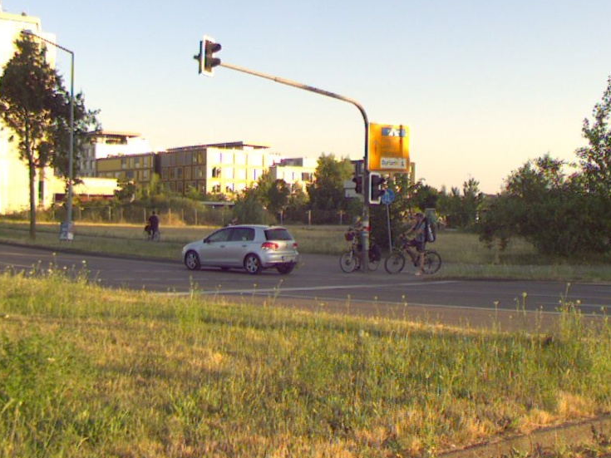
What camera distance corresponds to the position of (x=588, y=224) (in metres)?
32.1

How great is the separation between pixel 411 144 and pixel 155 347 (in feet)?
66.1

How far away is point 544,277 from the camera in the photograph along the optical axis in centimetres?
2329

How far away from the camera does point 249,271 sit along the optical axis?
83.3 ft

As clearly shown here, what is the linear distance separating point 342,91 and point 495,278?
715 cm

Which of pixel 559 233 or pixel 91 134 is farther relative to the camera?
pixel 91 134

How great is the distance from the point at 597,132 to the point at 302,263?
11.8 m

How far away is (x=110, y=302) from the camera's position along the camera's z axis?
11.4 m

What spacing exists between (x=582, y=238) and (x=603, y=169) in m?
2.77

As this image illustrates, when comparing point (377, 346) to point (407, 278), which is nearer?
point (377, 346)

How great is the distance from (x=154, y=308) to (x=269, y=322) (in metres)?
1.89

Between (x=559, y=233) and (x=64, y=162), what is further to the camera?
(x=64, y=162)

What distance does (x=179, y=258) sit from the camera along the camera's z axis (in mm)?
30627

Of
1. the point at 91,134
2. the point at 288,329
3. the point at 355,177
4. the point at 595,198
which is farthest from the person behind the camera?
the point at 91,134

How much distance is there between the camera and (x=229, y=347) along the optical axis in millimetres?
8224

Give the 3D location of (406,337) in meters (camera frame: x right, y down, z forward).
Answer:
(1.03, 1.07, 8.53)

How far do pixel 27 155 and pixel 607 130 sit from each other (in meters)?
29.5

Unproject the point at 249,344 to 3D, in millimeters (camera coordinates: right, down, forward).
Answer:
(-563, 1105, 8178)

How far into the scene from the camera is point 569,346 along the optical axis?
8.16 meters

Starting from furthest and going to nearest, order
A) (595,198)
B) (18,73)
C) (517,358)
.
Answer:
(18,73)
(595,198)
(517,358)

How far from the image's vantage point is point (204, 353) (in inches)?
305

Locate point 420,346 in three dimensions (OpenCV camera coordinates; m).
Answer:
(1.10, 1.09, 8.05)

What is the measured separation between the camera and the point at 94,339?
8.44 m
